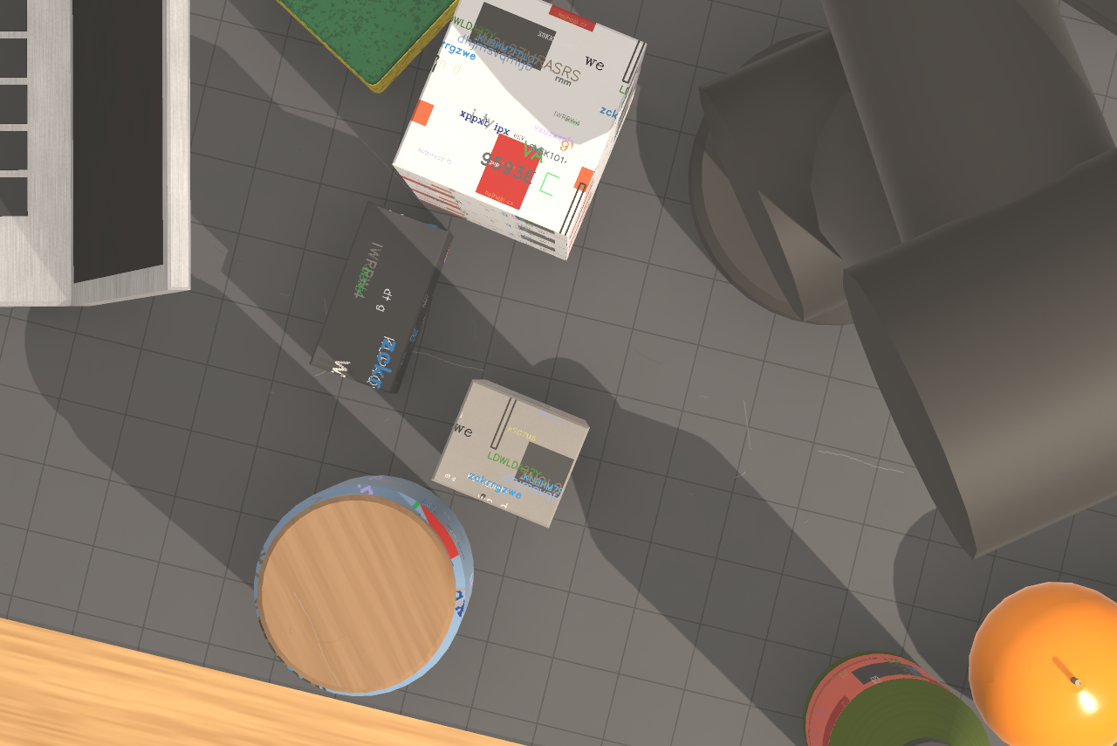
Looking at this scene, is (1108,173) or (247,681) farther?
(247,681)

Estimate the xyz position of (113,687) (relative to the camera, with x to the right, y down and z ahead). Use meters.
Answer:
(-0.303, 0.213, 1.920)

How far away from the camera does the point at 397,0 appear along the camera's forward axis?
1.132 metres

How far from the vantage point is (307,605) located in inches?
41.02

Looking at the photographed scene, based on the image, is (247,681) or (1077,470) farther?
(247,681)

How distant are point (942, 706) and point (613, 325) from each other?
23.1 centimetres

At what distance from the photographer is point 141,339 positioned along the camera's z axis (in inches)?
46.16

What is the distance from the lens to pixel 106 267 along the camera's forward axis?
3.535 feet

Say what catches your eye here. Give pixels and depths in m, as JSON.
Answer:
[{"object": "jar", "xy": [364, 585], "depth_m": 1.042}]

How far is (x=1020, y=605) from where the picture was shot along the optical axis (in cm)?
112.4

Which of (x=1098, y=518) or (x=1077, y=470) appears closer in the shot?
(x=1077, y=470)

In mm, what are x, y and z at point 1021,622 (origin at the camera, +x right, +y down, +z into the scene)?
(183, 99, 1117)

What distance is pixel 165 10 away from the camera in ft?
3.180

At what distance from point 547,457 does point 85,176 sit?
0.255m

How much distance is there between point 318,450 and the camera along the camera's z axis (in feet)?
3.846

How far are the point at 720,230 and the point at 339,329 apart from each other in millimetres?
159

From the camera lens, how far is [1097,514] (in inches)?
46.14

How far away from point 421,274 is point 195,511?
5.73 inches
